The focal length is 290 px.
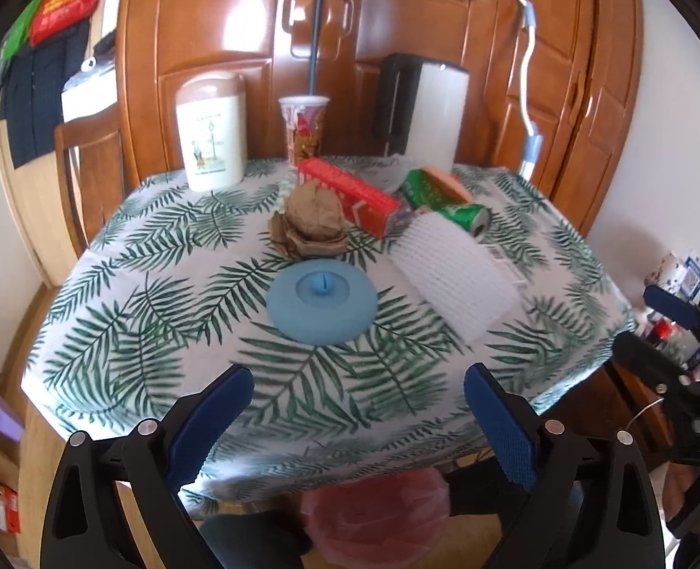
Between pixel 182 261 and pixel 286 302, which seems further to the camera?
pixel 182 261

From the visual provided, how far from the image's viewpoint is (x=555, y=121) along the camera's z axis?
0.58m

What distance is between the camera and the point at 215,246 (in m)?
0.30

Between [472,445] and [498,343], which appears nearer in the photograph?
[498,343]

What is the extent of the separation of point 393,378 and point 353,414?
0.04 metres

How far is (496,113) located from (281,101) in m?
0.51

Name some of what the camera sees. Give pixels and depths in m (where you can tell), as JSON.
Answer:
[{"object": "green can", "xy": [441, 202]}, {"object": "white foam net", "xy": [455, 278]}, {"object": "crumpled brown paper", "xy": [310, 224], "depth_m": 0.247}, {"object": "blue silicone lid", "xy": [323, 307], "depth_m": 0.232}, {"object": "table", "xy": [134, 360], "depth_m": 0.182}, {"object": "pink-lined bin", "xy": [378, 524], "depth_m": 0.567}]

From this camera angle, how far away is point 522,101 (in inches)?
15.48

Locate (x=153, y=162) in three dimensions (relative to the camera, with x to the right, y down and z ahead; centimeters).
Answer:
(-41.9, -26.3, 47.0)

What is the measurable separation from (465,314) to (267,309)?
6.56 inches

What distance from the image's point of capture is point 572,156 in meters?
0.65

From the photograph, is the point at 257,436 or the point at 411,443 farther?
the point at 411,443

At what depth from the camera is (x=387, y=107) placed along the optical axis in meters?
0.41

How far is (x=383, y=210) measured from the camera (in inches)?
11.99

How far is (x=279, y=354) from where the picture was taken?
20.8 cm

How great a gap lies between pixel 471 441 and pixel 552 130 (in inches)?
33.26

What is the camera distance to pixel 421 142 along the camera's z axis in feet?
1.51

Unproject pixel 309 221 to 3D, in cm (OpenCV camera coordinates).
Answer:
(-3.5, -5.5, 24.5)
